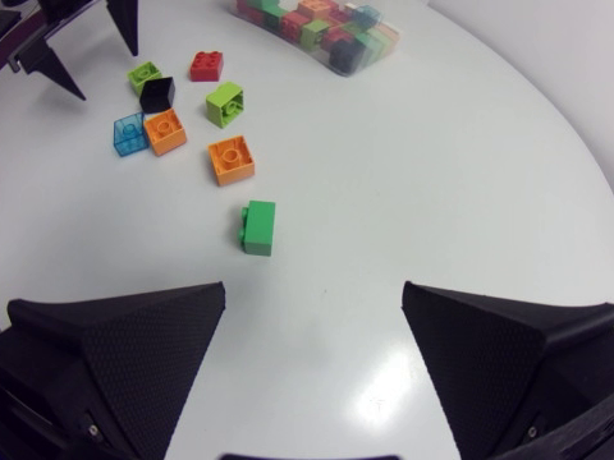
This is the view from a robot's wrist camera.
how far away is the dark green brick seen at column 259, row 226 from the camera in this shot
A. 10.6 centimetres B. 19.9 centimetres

B. 19.9 centimetres

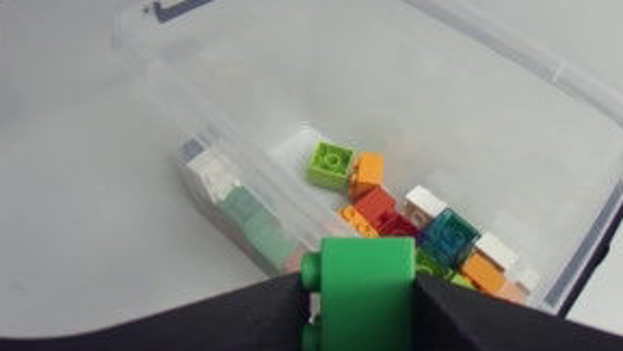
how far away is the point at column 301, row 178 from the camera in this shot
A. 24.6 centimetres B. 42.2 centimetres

B. 42.2 centimetres

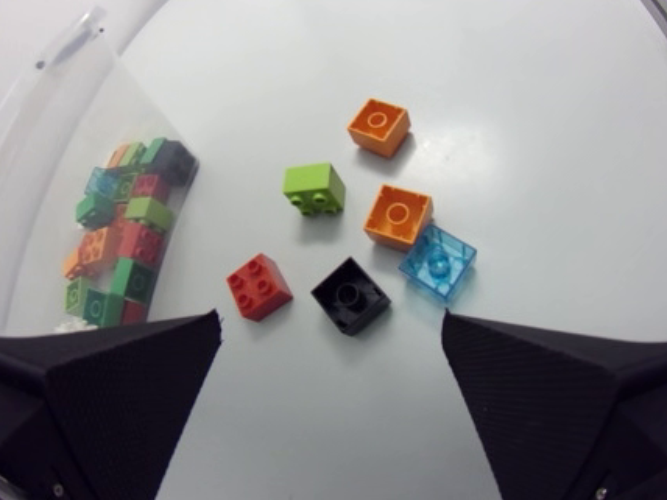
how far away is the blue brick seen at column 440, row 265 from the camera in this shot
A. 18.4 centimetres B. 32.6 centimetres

A. 18.4 centimetres

